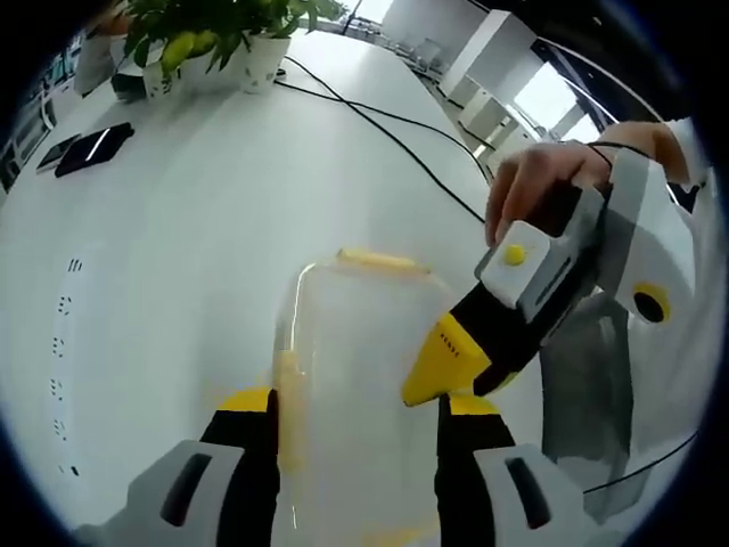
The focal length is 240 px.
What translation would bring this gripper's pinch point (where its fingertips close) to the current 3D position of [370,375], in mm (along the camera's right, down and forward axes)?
(11, 25, 62)

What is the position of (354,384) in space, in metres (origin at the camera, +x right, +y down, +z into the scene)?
(-0.005, 0.080, 0.179)

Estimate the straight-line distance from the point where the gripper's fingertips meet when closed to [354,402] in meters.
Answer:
0.065

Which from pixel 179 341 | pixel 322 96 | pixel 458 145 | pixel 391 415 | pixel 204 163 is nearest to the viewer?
pixel 179 341

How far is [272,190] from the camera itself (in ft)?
0.733

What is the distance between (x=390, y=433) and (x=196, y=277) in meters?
0.204

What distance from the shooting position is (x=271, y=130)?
0.262 m

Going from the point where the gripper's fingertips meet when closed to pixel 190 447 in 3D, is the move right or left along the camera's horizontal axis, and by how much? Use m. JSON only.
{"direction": "left", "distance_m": 0.046}

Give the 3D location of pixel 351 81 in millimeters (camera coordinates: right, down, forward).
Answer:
(-23, -487, 431)

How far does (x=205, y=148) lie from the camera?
214mm

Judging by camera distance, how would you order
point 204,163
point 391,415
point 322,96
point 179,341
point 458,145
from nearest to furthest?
1. point 179,341
2. point 391,415
3. point 204,163
4. point 322,96
5. point 458,145

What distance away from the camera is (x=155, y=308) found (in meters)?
0.140

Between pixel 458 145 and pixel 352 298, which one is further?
pixel 458 145

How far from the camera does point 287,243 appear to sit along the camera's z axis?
0.207 metres

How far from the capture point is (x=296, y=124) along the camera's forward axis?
0.284 meters

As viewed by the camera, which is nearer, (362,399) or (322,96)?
(362,399)

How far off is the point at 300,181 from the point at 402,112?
1.187 ft

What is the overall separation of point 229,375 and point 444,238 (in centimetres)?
27.4

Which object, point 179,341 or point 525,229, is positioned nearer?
point 525,229

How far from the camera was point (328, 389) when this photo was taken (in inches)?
6.70

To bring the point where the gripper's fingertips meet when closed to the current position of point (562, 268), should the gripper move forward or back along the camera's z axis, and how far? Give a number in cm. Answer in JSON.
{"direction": "back", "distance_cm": 5.7}

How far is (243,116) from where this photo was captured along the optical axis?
0.257m

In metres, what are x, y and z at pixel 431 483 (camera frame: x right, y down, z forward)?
(0.066, 0.187, 0.159)

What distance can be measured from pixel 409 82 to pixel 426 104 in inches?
7.62

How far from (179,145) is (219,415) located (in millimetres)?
317

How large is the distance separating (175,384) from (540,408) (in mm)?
432

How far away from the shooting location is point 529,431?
22.0cm
